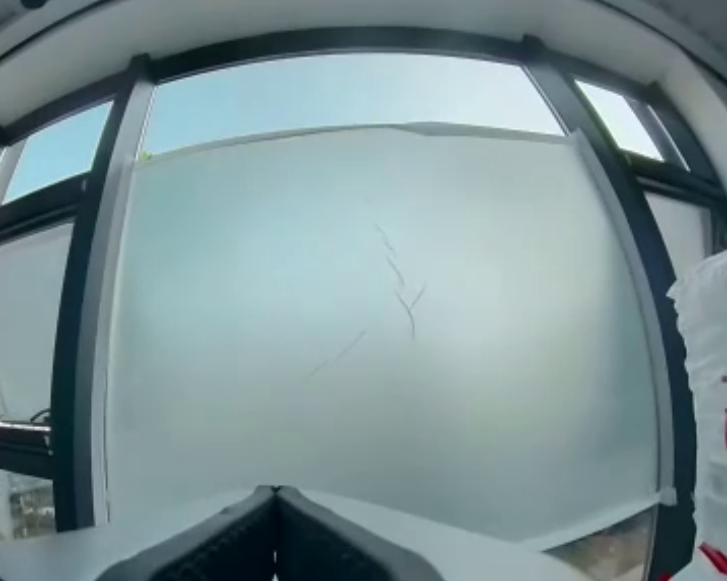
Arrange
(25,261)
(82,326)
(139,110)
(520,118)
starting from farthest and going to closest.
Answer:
(520,118) → (139,110) → (25,261) → (82,326)

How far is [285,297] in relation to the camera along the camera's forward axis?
73.6cm

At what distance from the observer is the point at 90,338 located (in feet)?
1.803

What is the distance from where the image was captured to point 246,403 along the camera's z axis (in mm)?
643

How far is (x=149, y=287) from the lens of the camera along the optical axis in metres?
0.689

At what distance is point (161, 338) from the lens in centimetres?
65.4

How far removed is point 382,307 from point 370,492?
43.9 centimetres

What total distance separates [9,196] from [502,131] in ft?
6.237

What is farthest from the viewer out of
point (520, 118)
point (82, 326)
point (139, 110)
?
point (520, 118)

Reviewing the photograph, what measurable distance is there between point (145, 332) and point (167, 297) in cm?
11.1

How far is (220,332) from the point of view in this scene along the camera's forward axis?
68.5cm

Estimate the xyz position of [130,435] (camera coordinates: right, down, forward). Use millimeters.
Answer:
(-565, 360, 562)

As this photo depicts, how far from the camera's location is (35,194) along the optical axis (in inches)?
24.84

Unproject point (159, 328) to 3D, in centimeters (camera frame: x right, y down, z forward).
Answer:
(-51.4, 8.7, 66.1)

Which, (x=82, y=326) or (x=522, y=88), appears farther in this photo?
(x=522, y=88)

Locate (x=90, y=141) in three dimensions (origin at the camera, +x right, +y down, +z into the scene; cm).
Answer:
(-97.9, -62.1, 82.4)

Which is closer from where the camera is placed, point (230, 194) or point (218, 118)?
point (230, 194)

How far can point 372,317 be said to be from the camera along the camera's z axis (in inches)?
29.66

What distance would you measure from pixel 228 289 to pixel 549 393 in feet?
2.882

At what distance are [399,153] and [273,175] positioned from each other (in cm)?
37.8

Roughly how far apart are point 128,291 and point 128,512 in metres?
0.606

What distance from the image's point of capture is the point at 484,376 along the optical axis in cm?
75.3

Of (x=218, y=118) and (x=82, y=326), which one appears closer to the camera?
(x=82, y=326)
